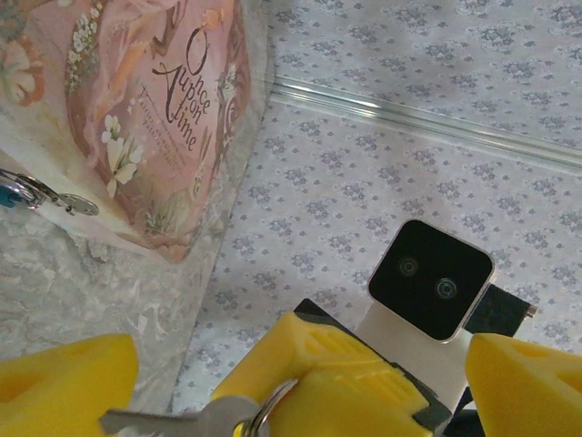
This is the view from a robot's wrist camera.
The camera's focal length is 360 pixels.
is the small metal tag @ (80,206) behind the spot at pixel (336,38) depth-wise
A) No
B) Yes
A)
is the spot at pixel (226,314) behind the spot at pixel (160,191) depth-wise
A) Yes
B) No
A)
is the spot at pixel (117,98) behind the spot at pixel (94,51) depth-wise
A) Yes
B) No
A)
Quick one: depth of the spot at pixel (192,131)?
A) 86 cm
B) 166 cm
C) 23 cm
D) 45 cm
C)
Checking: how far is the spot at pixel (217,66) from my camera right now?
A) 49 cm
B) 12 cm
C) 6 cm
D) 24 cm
D)
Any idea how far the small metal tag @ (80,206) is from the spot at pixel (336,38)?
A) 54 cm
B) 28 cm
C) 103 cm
A)
